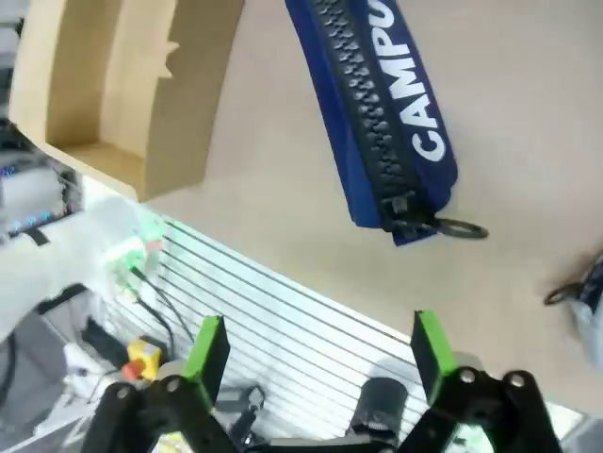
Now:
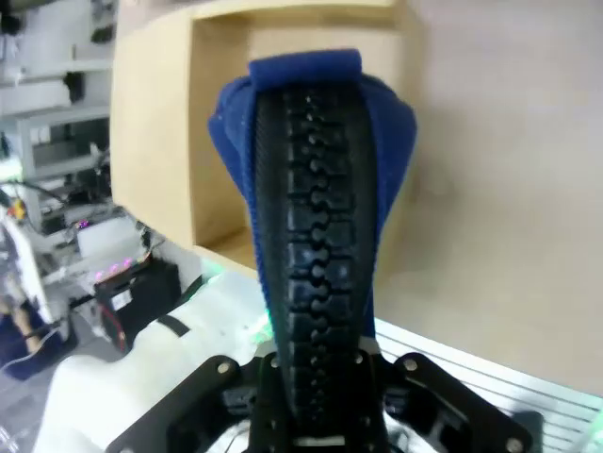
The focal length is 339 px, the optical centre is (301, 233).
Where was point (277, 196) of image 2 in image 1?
moved
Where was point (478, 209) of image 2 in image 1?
[275, 112]
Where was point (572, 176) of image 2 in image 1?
hidden
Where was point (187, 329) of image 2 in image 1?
[46, 241]
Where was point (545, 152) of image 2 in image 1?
hidden
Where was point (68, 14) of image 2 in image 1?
out of view
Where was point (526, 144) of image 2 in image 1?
hidden
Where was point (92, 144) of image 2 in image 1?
hidden
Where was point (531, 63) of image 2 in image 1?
out of view
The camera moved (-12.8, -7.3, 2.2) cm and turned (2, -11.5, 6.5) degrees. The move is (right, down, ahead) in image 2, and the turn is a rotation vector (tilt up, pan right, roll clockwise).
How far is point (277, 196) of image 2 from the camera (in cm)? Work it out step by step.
In image 1: it moved, so can't triangulate
Depth by eye ≈ 7.9 cm
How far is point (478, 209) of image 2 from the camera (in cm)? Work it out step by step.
In image 1: (275, 112)
Lens distortion: too large to triangulate
Depth by eye ≈ 26.3 cm
